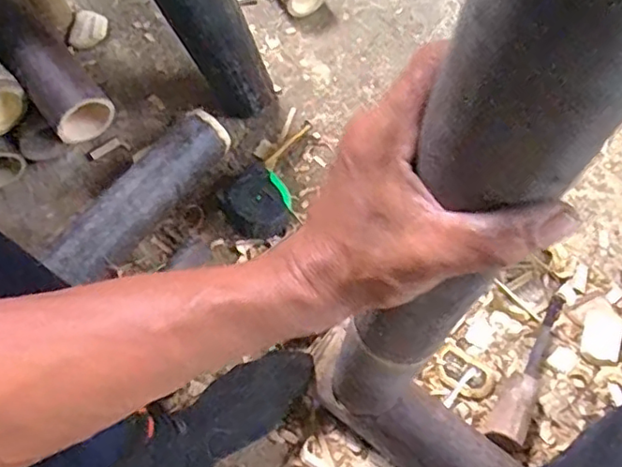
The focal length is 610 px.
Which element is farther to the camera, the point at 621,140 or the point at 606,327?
the point at 621,140

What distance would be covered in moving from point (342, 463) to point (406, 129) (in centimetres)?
48.0

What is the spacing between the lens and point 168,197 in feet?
2.339

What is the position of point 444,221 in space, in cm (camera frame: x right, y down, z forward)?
(5.7, -0.5, 26.0)

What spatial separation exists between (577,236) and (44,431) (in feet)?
2.210

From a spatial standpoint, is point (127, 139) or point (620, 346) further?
point (127, 139)

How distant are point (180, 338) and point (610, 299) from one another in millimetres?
615

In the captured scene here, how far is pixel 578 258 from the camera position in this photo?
0.757m

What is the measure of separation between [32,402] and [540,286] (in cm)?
61.4

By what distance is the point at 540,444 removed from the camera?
66.6cm

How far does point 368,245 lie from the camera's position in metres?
0.280

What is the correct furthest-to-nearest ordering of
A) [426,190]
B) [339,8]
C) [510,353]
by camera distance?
1. [339,8]
2. [510,353]
3. [426,190]

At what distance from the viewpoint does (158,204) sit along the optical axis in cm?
70.9

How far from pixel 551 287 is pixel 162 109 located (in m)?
0.546

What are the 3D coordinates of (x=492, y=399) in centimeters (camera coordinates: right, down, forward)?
(20.4, 18.7, 68.6)

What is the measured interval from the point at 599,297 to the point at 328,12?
0.552 m

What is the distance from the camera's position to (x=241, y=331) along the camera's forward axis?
0.303 metres

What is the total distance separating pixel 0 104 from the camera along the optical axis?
68.0 centimetres

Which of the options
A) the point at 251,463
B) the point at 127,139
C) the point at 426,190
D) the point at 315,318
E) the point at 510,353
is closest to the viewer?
the point at 426,190

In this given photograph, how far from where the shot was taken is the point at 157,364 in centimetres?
29.4

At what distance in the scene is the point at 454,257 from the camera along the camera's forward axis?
258mm

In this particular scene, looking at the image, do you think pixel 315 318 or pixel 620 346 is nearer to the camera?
pixel 315 318

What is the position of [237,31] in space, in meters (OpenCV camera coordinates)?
(-0.080, -0.219, 0.663)
